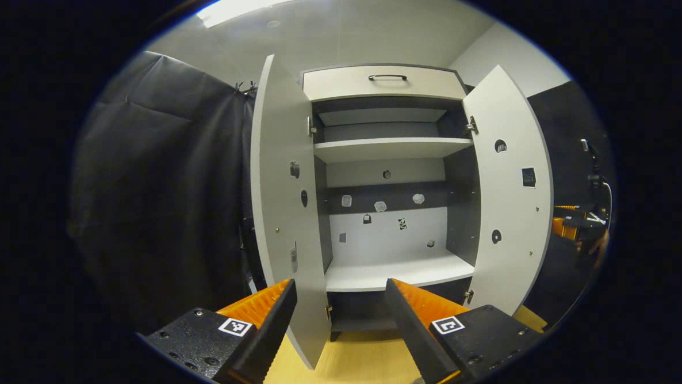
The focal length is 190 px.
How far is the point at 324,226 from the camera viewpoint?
59.7cm

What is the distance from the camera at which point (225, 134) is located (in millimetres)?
690

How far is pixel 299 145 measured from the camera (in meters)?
0.368

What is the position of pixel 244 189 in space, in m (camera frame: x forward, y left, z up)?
(0.792, 0.462, 0.017)

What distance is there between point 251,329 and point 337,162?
2.239ft

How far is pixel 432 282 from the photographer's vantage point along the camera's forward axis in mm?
421

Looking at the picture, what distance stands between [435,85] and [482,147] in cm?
25.7

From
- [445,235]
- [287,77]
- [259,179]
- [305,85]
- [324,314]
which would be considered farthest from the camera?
[445,235]

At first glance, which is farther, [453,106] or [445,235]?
[445,235]

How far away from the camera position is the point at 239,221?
0.770m

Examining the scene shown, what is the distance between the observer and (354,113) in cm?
60.7

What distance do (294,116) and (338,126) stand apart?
1.372ft

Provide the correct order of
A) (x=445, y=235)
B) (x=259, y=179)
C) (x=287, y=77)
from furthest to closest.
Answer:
(x=445, y=235) > (x=287, y=77) > (x=259, y=179)

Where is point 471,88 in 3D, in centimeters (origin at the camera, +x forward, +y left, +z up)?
(39.4, -42.5, 39.5)

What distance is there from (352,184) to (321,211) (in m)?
0.195

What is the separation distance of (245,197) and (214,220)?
213 mm

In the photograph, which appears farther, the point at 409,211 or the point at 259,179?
the point at 409,211

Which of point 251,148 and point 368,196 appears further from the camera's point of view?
point 368,196

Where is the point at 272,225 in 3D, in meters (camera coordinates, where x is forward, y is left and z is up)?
(0.222, 0.089, -0.048)

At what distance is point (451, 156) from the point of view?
59.9 cm

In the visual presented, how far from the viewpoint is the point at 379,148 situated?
535 mm

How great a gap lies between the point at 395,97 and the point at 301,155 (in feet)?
1.127

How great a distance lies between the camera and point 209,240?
56.6cm
